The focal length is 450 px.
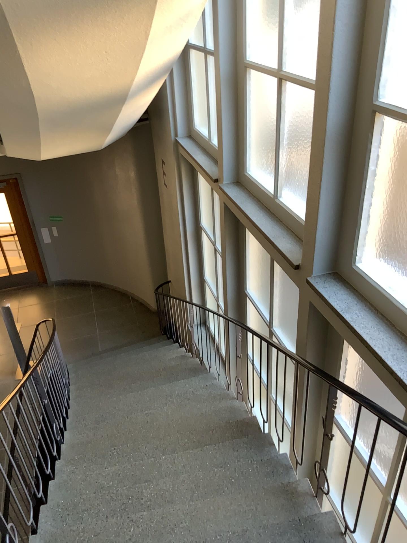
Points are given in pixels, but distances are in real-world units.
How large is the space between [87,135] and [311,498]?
4.00 m

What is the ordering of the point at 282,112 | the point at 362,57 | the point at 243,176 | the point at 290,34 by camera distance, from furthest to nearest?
the point at 243,176, the point at 282,112, the point at 290,34, the point at 362,57

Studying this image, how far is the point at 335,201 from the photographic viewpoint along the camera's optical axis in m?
2.49

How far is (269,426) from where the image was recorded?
134 inches

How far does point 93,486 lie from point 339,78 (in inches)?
112

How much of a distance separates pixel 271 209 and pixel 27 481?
2417 mm

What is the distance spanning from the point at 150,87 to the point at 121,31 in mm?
1311

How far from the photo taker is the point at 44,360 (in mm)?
4004

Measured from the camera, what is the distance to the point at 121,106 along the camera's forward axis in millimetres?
4137

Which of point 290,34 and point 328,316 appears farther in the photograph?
point 290,34

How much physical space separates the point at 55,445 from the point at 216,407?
1.43 metres

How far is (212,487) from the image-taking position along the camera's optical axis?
9.17 ft

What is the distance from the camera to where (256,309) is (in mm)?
4285

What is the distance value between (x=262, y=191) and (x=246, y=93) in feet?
2.57

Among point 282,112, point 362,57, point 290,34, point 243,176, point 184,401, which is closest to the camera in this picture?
point 362,57

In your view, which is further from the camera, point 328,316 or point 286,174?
point 286,174

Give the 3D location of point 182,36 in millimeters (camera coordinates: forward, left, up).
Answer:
(3160, 142, 1603)

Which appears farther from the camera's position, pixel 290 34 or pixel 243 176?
pixel 243 176

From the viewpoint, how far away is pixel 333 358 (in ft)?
9.48

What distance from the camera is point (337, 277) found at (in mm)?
2680

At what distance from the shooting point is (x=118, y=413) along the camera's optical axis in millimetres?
4305

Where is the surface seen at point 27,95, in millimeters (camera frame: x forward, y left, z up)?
(3398, 1315, 1278)

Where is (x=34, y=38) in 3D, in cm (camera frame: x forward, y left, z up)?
(255, 95, 128)
